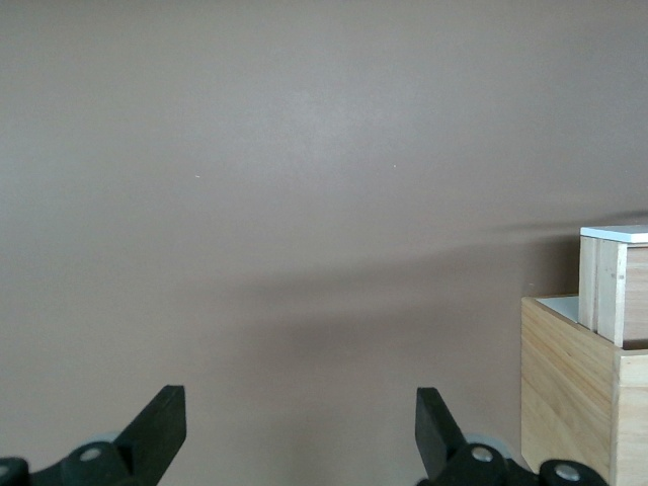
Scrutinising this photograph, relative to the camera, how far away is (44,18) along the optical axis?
1.720 ft

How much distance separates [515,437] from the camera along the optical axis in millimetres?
608

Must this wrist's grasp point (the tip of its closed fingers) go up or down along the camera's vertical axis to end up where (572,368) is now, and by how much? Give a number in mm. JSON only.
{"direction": "down", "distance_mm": 79}

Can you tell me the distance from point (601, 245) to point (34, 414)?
2.702 ft

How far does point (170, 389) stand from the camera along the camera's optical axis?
146 mm

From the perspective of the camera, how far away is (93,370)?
1.973 feet

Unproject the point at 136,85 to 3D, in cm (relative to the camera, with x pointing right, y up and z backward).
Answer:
(-26.3, 22.3, -53.6)

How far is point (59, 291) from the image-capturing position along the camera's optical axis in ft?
1.910

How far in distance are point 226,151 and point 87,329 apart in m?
0.344

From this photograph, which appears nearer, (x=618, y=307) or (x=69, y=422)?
(x=618, y=307)

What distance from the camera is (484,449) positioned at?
0.105 meters

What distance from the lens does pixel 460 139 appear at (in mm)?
540

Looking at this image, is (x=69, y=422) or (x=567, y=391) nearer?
(x=567, y=391)

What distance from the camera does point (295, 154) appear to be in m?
0.548

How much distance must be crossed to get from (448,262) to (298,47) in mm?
364

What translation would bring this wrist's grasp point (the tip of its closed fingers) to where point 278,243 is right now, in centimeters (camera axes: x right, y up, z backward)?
(-5.9, 6.8, -40.3)

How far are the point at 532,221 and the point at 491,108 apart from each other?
0.554 feet

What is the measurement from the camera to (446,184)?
55.0cm

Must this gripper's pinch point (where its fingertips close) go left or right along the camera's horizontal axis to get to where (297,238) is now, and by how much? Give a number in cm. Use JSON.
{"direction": "left", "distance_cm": 3.3}

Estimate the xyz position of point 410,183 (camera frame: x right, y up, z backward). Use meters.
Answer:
(0.117, 0.089, -0.551)

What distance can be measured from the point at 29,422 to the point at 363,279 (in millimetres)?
572

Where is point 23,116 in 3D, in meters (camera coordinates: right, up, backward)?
(-0.425, 0.183, -0.545)

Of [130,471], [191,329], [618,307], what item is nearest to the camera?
[130,471]

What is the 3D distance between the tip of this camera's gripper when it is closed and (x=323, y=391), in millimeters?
465

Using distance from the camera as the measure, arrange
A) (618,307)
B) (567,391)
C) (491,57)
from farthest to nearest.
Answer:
(491,57) → (567,391) → (618,307)

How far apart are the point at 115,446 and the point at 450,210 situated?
514 millimetres

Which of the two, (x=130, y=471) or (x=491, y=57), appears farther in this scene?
(x=491, y=57)
